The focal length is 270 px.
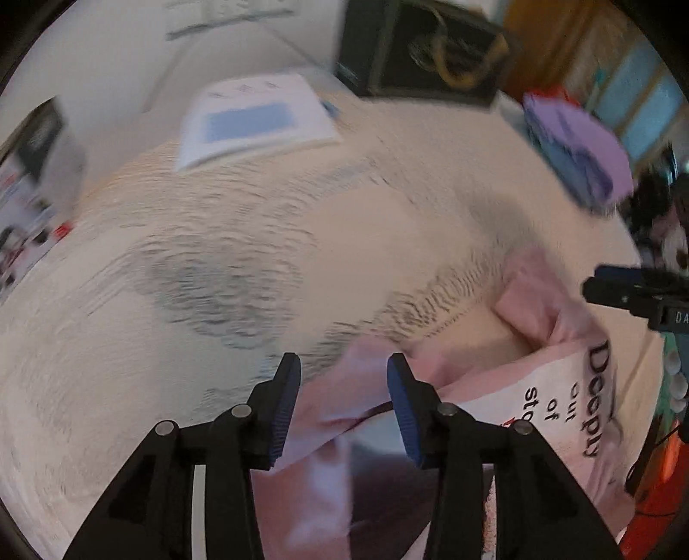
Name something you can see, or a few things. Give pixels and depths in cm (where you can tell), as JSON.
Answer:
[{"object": "cream lace cloth", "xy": [258, 241]}, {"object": "pink T-shirt", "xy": [542, 379]}, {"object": "white booklet", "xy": [254, 116], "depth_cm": 23.0}]

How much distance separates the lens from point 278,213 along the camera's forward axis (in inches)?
7.45

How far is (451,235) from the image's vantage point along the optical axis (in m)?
0.200

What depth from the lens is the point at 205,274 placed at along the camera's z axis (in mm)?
166

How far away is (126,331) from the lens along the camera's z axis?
0.468 feet

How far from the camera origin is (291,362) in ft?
0.358

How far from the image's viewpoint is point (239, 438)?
66 mm

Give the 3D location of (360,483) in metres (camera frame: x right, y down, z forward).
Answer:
(0.008, 0.112, 0.126)

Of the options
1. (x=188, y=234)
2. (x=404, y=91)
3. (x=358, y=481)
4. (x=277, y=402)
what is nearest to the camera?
(x=277, y=402)

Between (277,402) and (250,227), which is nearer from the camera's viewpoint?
(277,402)

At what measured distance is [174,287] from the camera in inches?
6.26

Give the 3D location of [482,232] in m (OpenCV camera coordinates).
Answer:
(0.120, -0.050, 0.207)

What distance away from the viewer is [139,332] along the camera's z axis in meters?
0.144

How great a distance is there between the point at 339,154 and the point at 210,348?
191 millimetres

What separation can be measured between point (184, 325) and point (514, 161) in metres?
0.393

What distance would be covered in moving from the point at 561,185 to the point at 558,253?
15.5cm

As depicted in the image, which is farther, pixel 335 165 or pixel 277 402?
pixel 335 165

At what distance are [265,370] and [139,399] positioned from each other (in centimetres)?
9.7
